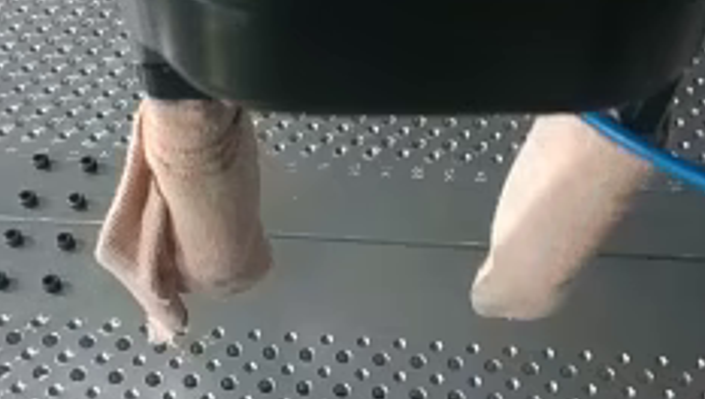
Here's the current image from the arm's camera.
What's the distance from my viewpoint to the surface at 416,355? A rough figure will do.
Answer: 20 inches
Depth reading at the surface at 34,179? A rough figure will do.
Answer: 22 inches
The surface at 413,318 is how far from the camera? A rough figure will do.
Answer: 20 inches
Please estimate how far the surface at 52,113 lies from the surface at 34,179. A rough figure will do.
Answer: 2 inches
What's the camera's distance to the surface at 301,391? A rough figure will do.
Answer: 19 inches
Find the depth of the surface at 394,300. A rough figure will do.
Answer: 20 inches
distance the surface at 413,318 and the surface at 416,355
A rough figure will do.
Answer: 1 inch
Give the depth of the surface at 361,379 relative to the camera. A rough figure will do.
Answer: 19 inches
